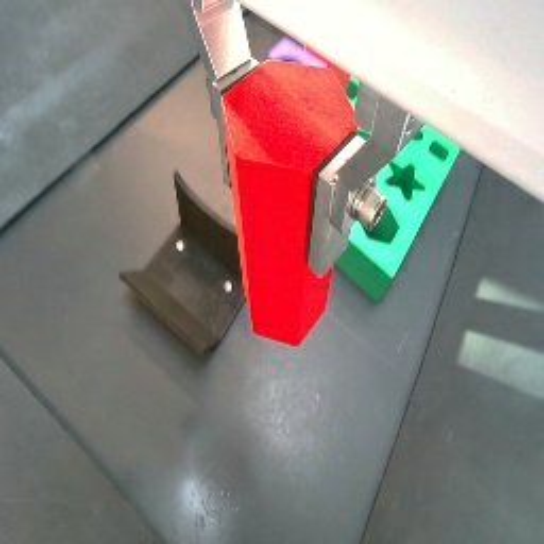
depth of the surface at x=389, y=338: 407 mm.
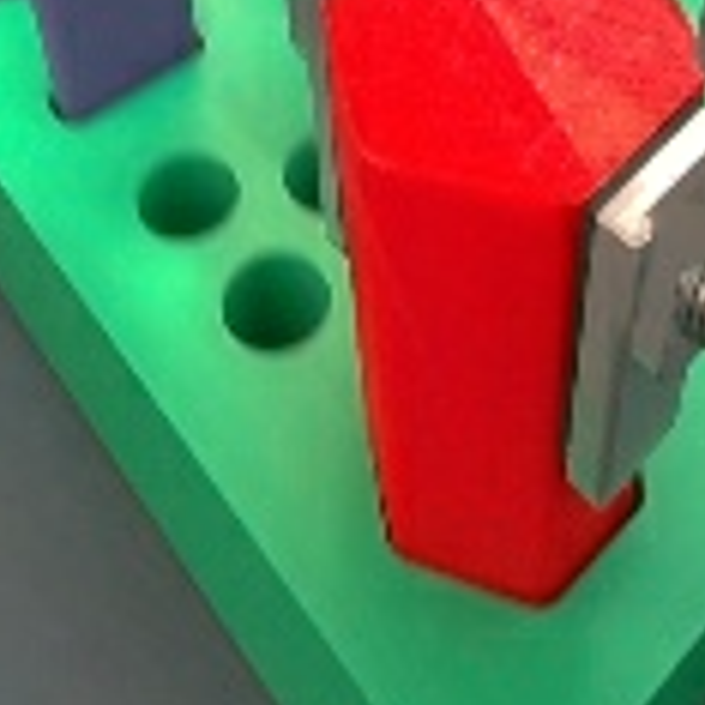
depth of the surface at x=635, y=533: 162 mm.
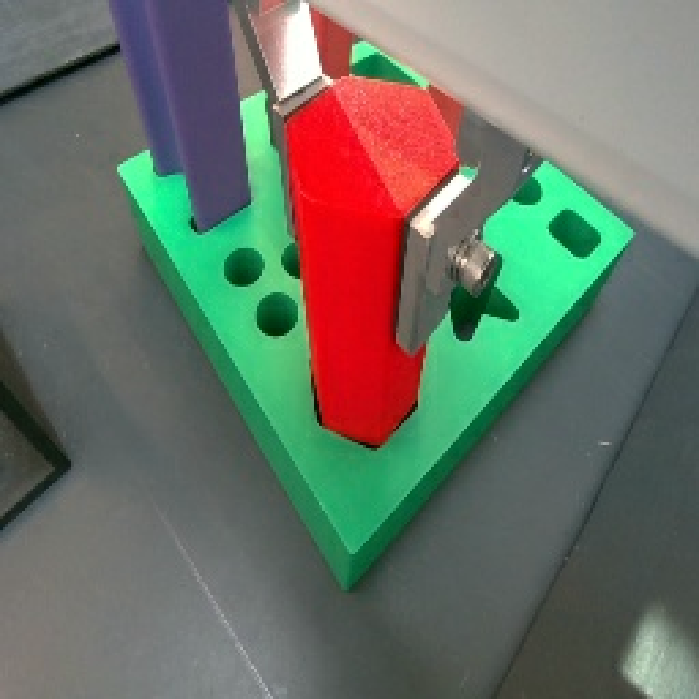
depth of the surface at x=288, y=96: 134 mm.
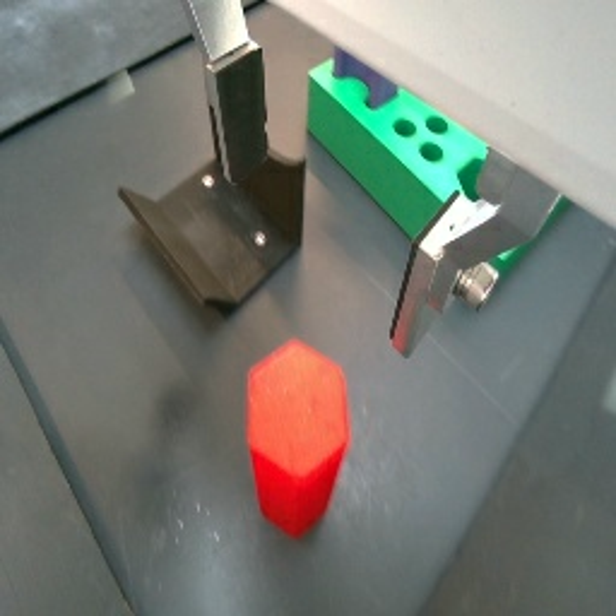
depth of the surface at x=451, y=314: 317 mm.
